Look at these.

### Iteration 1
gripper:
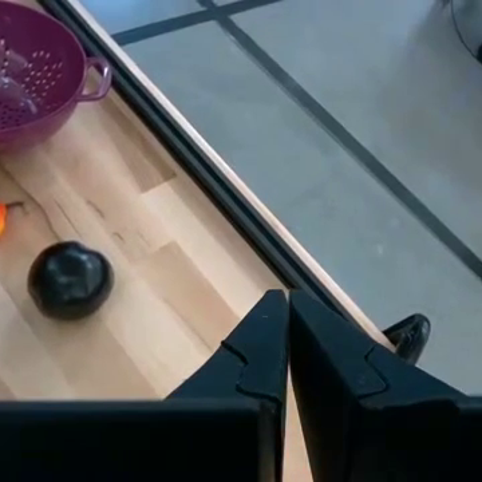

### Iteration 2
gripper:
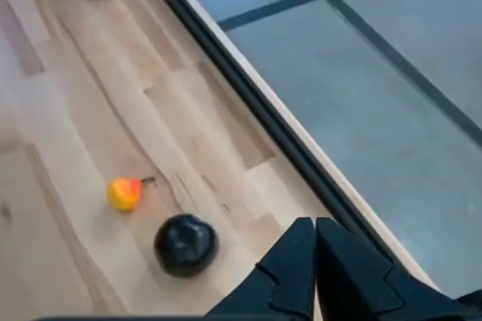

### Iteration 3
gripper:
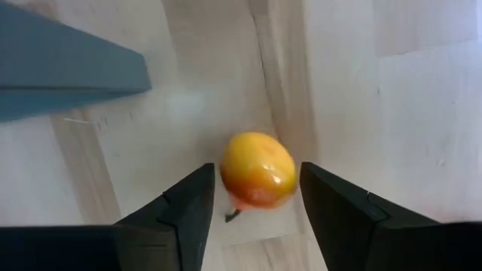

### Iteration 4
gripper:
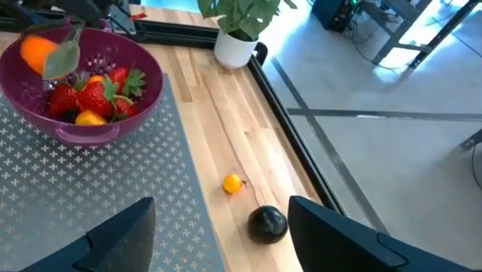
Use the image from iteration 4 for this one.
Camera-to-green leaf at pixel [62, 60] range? Depth: 0.287m.
